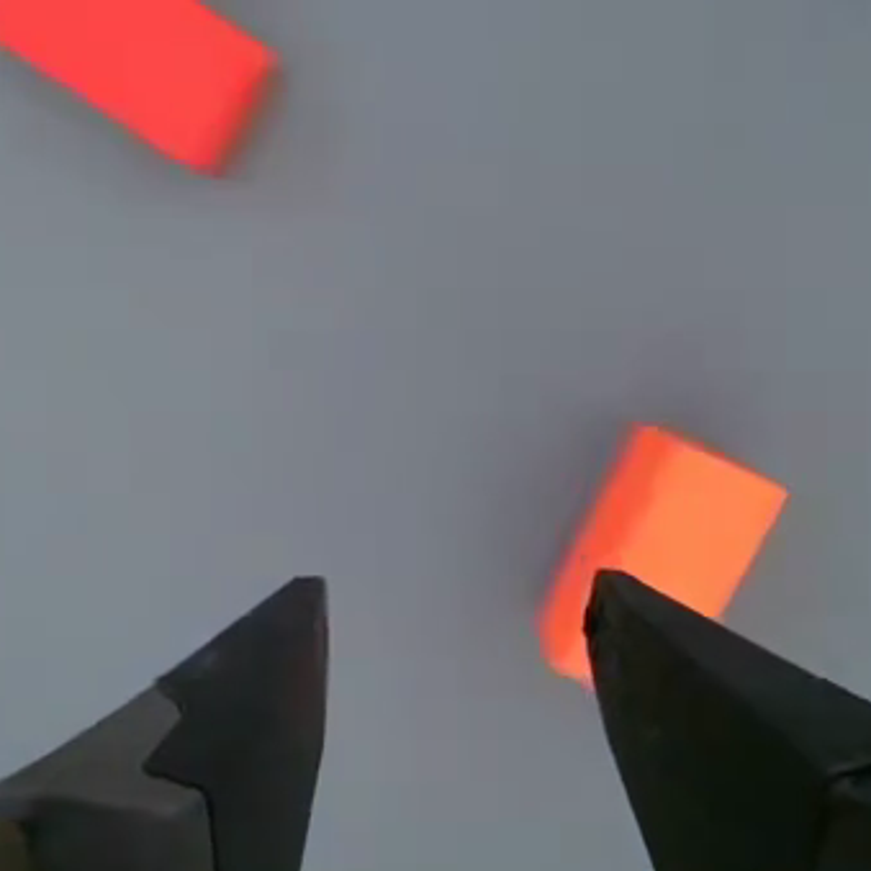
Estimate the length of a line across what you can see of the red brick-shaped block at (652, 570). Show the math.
Actual size ≈ 4.3 cm
Edges: (577, 531), (726, 608)
Apparent size = sqrt((726 - 577)^2 + (608 - 531)^2) = 168 px
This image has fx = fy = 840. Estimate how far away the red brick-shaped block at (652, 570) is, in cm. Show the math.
Depth = focal length * actual size / apparent size = 840 * 4.3 / 168 = 21.5 cm
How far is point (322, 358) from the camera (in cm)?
21.8
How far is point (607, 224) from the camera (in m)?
0.210
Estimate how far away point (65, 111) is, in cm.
20.3
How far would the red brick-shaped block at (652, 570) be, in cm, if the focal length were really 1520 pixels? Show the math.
Depth = focal length * actual size / apparent size = 1520 * 4.3 / 168 = 38.9 cm
